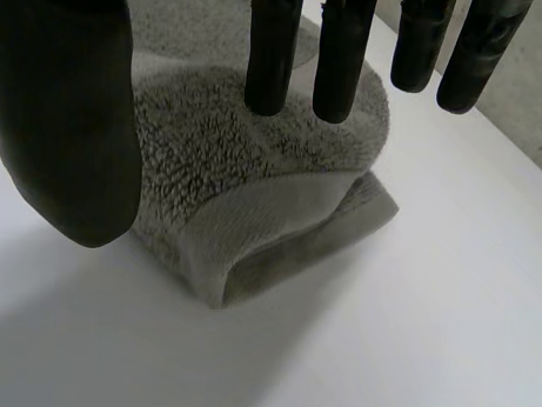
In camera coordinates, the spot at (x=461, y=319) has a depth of 342 millimeters.
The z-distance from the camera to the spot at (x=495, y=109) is 606 millimeters.
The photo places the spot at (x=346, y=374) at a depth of 274 millimeters.
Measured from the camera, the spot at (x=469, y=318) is 347 millimeters away.
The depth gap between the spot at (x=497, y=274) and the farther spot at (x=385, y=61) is 150 millimeters.
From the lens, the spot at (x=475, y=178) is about 452 millimeters away.
